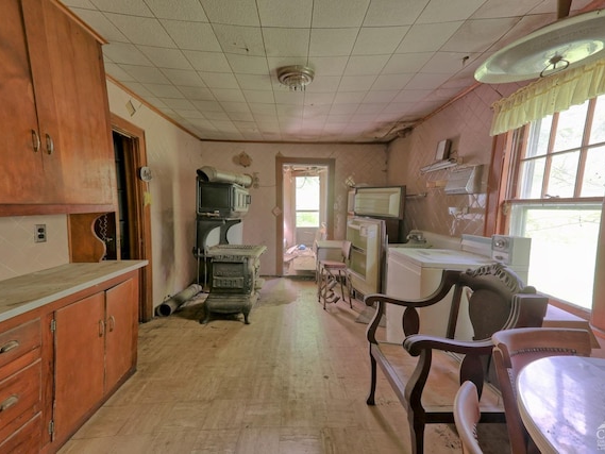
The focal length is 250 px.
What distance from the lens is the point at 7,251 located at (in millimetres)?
1415

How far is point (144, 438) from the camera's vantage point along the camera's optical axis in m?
1.41

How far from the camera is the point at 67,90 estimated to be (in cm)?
148

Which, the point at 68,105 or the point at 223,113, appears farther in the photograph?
the point at 223,113

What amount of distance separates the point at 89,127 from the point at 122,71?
2.78ft

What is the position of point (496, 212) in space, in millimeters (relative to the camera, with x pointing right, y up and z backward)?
(1592, 123, -2142)

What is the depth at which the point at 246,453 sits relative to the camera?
1.34m

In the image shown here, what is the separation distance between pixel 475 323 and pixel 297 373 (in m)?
1.31

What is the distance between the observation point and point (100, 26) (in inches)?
62.6

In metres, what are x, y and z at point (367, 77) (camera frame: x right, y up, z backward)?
(0.56, 1.31, -2.24)

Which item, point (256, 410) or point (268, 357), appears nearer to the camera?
point (256, 410)

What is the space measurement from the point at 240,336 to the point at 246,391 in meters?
0.81

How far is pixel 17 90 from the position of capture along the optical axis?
46.9 inches

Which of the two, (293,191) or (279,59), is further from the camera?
(293,191)

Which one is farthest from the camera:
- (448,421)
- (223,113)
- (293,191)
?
(293,191)

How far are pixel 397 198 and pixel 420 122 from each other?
1.05 m

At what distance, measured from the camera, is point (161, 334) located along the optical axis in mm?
2573

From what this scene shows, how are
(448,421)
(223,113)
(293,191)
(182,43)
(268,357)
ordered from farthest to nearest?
(293,191)
(223,113)
(268,357)
(182,43)
(448,421)

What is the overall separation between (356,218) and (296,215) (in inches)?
149

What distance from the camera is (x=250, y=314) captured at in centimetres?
311

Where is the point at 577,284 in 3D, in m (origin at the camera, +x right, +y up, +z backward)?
(1.67, -0.35, -1.60)

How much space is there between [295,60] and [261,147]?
8.46 feet

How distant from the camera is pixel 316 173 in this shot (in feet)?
22.6
